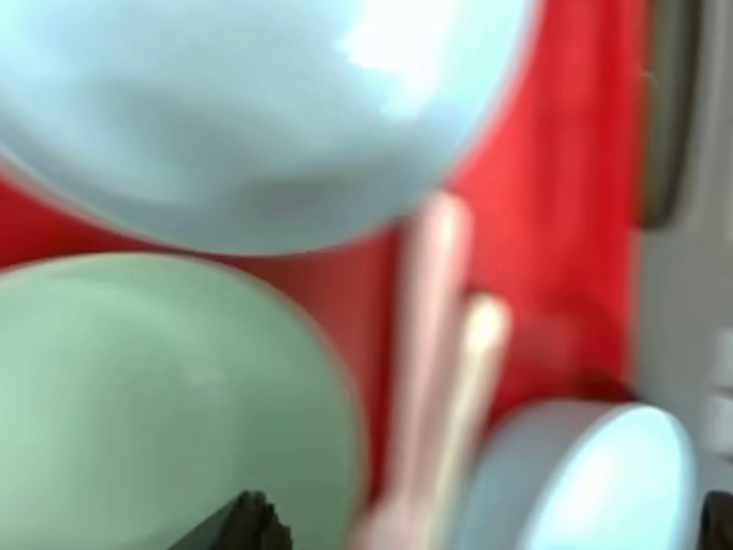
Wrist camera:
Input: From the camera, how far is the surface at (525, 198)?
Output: ~27.9 centimetres
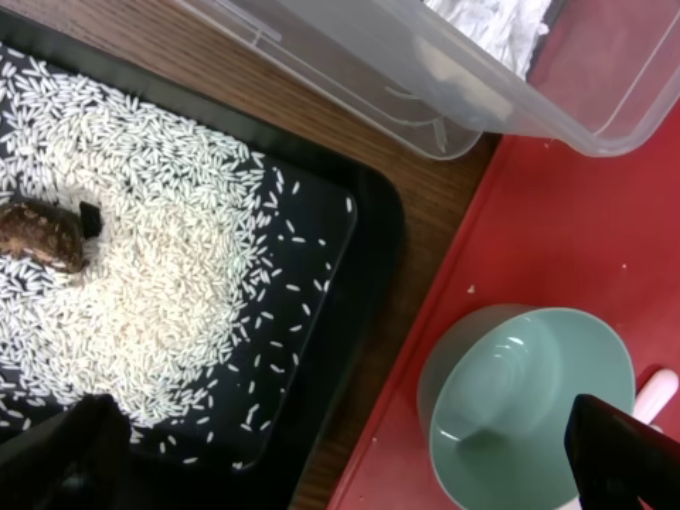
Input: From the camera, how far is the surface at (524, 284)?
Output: ~26.6 centimetres
